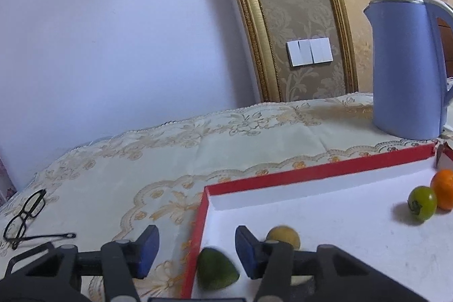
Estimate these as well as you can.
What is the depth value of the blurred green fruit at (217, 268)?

17.8 cm.

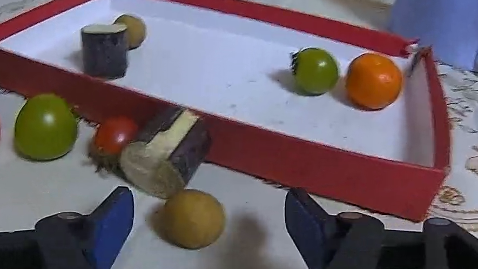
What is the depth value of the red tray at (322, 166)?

18.8 cm.

